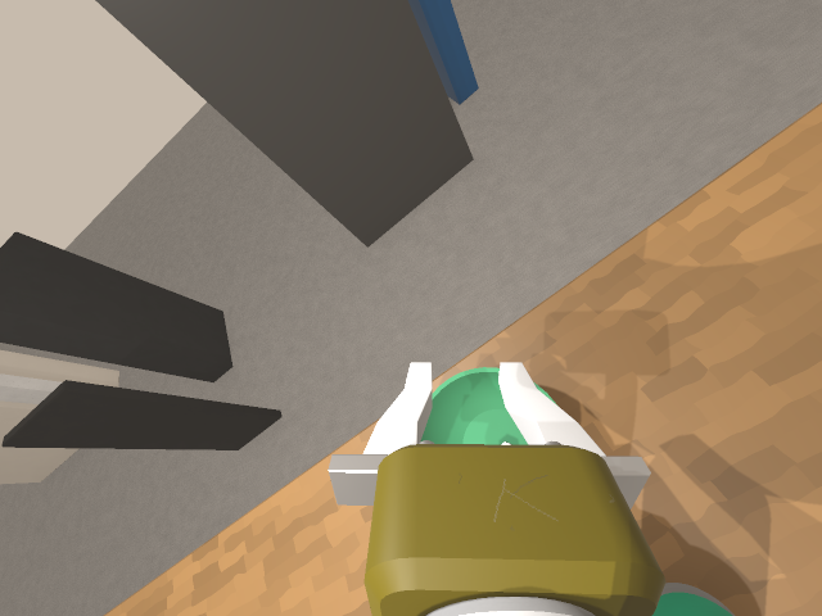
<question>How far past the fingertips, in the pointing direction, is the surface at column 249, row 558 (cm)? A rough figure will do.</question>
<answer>roughly 2 centimetres</answer>
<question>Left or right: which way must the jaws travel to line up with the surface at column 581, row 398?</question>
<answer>right</answer>
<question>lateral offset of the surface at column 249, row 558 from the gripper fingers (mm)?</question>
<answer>163 millimetres left</answer>
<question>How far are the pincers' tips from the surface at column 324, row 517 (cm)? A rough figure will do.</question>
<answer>roughly 21 centimetres</answer>
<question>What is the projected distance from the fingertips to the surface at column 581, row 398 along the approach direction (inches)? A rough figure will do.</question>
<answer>roughly 2 inches</answer>
